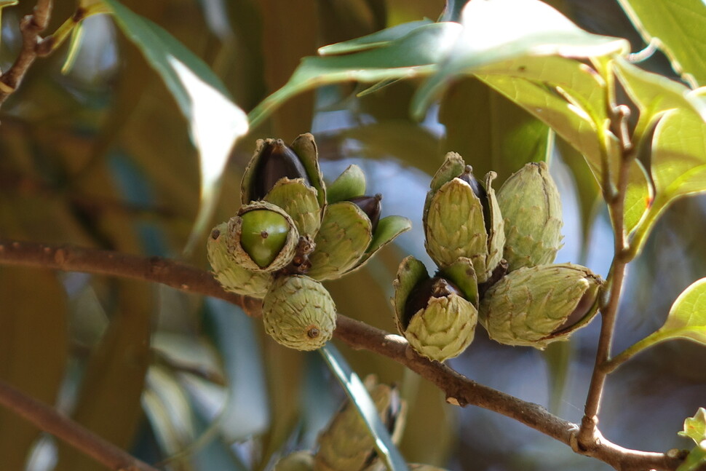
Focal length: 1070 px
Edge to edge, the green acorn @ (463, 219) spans 12 mm.
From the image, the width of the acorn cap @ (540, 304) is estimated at 12 mm.
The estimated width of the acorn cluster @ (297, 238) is 33 mm.
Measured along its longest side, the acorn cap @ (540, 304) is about 19 mm.
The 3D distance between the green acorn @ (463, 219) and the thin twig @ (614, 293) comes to 26 mm.
